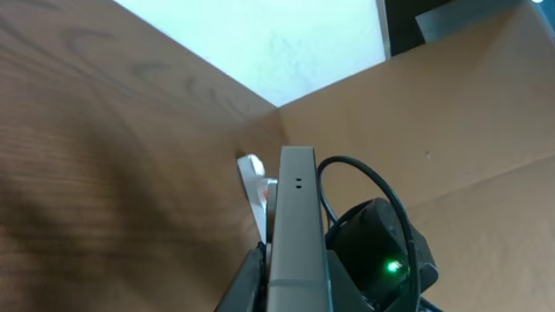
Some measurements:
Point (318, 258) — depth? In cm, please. about 7.8 centimeters
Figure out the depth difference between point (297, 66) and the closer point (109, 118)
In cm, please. about 49.0 centimeters
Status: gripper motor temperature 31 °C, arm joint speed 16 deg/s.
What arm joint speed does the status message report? The reported arm joint speed is 16 deg/s.
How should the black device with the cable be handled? Hold it by its body and avoid pulling on or snagging the cable.
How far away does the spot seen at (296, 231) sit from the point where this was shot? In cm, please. about 8.6 centimeters
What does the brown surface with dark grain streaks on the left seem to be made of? It seems to be made of wood, or something finished to look like wood.
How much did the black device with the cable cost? I can't tell its price from a photo.
